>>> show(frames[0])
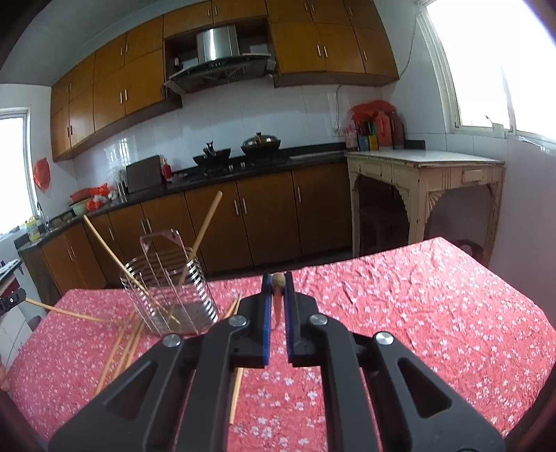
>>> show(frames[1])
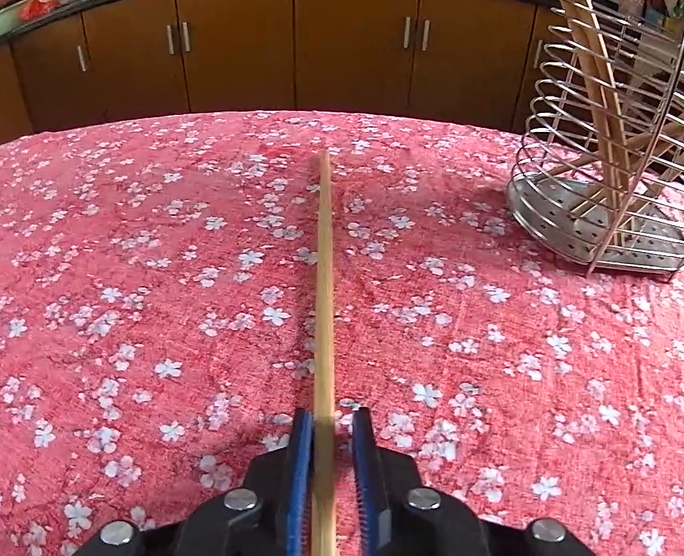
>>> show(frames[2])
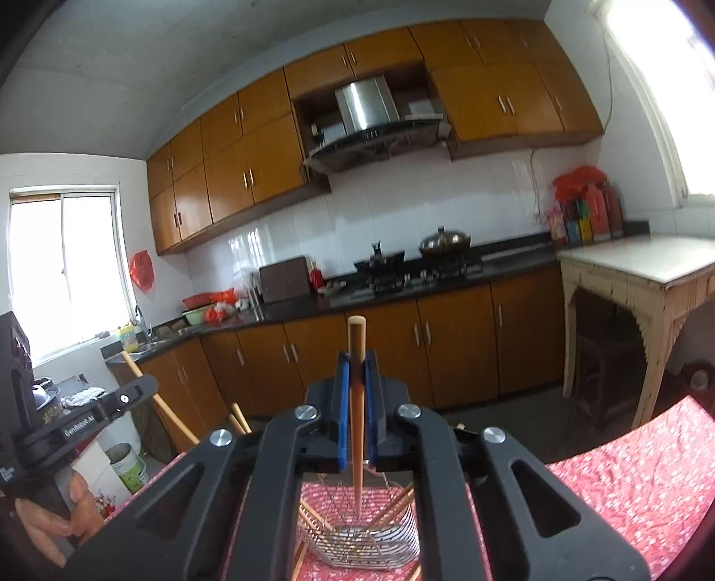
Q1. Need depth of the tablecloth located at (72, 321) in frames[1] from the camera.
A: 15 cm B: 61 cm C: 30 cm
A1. A

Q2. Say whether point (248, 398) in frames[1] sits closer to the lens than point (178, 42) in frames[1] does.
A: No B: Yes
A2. B

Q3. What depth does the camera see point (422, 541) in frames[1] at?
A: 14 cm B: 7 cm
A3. B

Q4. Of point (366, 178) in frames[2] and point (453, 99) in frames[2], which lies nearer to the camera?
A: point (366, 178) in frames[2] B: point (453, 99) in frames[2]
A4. B

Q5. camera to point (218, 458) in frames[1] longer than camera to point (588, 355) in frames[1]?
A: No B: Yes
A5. A

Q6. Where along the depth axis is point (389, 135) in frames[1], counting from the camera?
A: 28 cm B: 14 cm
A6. A

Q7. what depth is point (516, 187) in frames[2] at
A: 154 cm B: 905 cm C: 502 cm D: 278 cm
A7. A

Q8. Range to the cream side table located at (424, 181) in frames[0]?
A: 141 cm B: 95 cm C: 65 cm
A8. C

